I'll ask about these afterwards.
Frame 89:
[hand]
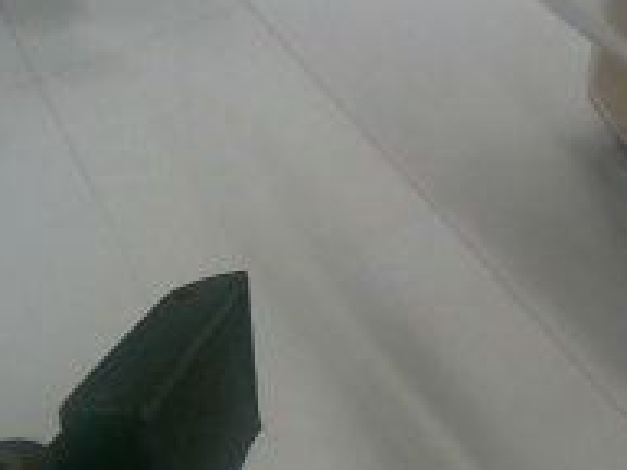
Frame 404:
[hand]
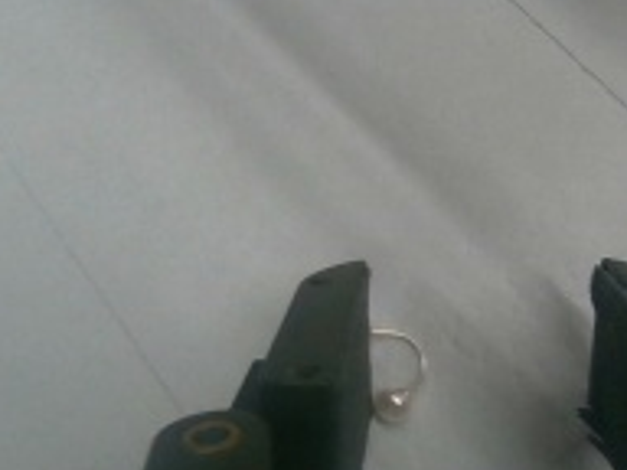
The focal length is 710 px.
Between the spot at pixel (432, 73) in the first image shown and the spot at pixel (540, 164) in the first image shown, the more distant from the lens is the spot at pixel (432, 73) in the first image shown.
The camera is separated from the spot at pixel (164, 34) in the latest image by 14.3cm.
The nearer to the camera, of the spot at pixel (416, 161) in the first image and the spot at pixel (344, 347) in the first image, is the spot at pixel (344, 347) in the first image.
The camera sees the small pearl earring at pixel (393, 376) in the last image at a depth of 11.1cm.
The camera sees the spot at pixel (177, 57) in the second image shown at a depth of 14.1cm.
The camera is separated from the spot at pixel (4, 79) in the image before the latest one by 30.8cm.
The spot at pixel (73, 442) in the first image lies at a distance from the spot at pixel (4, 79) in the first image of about 27.1cm.
